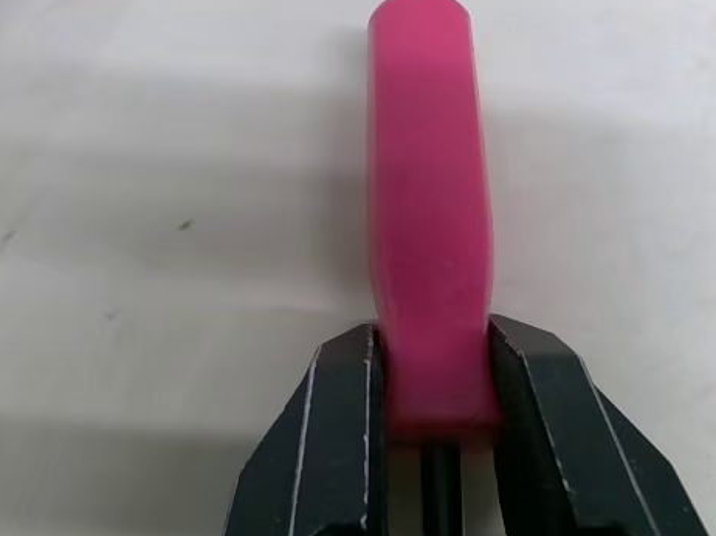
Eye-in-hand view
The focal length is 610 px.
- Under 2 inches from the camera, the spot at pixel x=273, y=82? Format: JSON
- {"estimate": false}
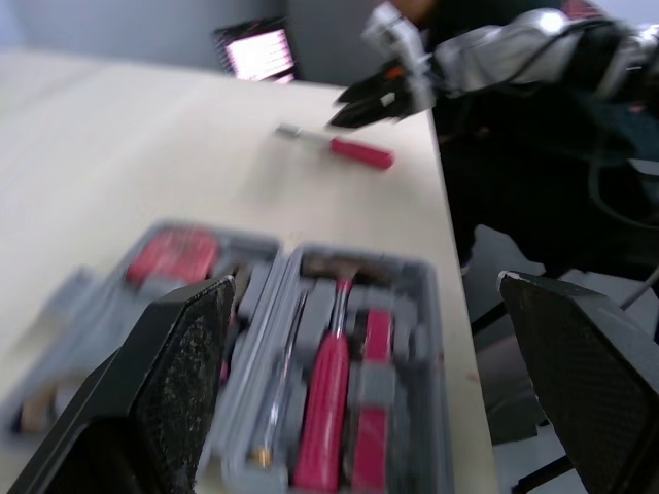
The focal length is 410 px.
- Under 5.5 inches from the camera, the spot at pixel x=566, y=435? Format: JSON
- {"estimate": true}
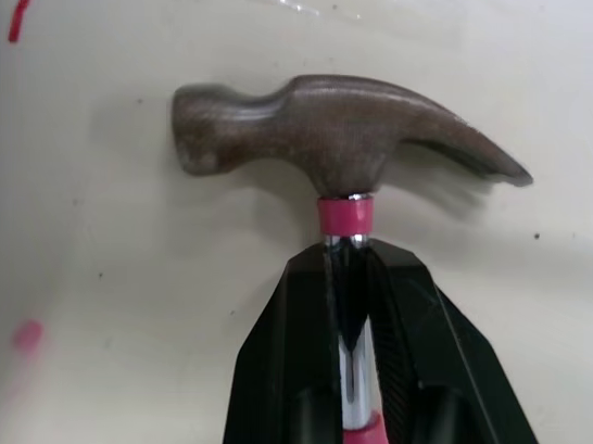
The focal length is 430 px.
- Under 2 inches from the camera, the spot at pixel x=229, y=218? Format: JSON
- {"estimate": false}
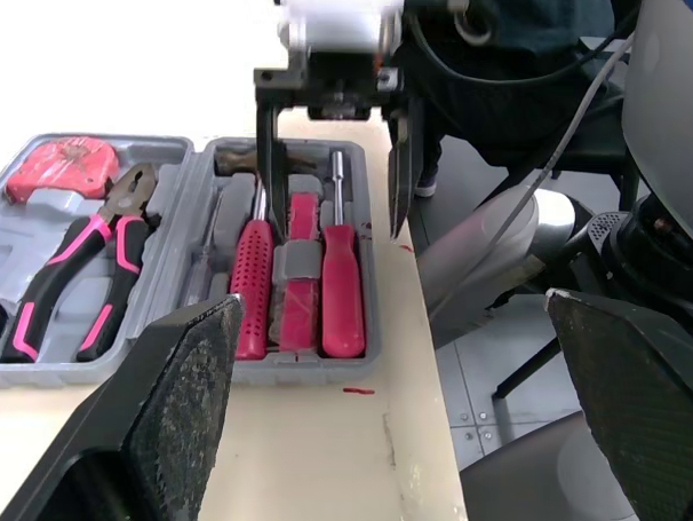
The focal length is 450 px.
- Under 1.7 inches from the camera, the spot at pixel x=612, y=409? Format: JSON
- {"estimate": false}
